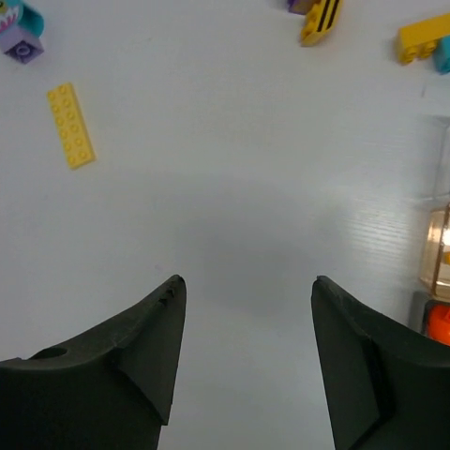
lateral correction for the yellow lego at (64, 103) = 21.2 centimetres left
